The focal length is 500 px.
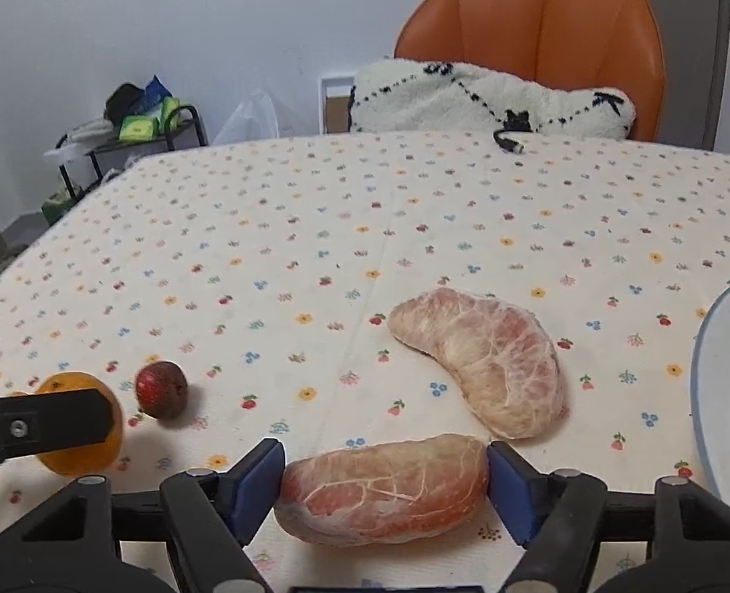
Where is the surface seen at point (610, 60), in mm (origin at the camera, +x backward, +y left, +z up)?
(-667, -387, 387)

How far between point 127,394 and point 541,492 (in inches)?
7.91

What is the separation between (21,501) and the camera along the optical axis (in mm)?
174

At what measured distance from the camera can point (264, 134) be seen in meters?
1.50

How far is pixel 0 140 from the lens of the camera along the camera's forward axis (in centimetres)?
203.7

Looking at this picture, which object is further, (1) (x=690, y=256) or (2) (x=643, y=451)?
(1) (x=690, y=256)

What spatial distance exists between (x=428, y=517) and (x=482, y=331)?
100 millimetres

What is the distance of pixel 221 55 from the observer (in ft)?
5.36

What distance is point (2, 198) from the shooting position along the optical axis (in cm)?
224.8

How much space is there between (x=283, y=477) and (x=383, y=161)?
0.32 m

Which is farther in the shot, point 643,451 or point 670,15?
point 670,15

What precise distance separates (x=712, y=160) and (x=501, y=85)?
1.406ft

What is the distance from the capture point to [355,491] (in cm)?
12.0

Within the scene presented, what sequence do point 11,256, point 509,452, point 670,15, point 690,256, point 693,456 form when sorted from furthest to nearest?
point 11,256 > point 670,15 > point 690,256 > point 693,456 > point 509,452

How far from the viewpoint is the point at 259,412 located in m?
0.21

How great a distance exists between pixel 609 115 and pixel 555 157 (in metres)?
0.35

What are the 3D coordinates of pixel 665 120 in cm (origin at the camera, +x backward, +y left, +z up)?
(-142.6, -102.7, 63.0)

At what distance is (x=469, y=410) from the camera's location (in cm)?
19.2

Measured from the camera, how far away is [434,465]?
123 mm

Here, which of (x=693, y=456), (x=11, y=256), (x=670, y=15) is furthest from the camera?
(x=11, y=256)

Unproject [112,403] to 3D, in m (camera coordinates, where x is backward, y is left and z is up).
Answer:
(-0.166, 0.095, -0.038)

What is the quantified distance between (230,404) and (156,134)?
1.73m

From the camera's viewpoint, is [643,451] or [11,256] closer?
[643,451]
